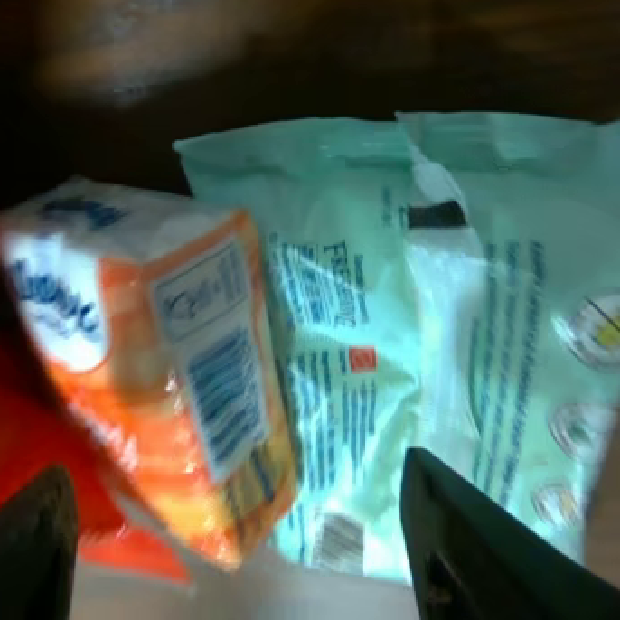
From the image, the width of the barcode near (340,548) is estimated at 0.012 metres.
